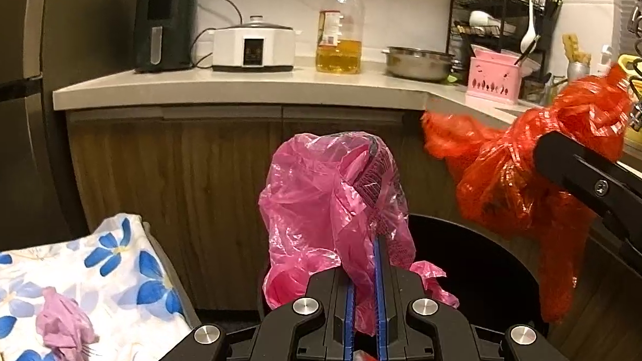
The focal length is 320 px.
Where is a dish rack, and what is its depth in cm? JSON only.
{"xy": [503, 3], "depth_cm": 87.7}
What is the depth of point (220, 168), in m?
0.698
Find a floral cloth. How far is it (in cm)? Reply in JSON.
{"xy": [112, 272], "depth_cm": 26.8}
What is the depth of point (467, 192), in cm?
14.8
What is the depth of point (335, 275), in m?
0.094
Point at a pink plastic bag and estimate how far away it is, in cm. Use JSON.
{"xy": [332, 191], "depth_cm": 11.0}
